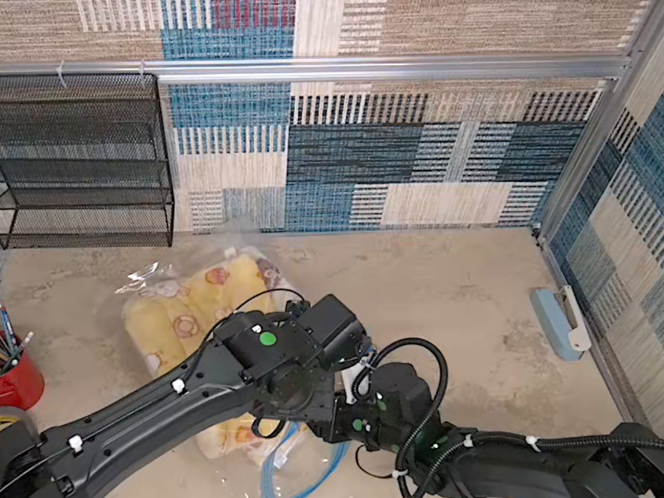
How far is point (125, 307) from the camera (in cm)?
106.2
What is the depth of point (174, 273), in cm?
110.1
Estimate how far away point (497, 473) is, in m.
0.59
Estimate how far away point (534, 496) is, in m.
0.56
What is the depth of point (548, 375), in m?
1.02
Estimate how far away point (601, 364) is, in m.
1.08
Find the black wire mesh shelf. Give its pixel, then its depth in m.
(46, 156), 1.115 m
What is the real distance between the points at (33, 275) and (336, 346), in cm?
79.6
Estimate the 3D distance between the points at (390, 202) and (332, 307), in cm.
68.1
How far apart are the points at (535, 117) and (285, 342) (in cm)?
80.1
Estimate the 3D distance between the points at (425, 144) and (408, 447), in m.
0.64
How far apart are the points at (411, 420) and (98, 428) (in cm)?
39.3
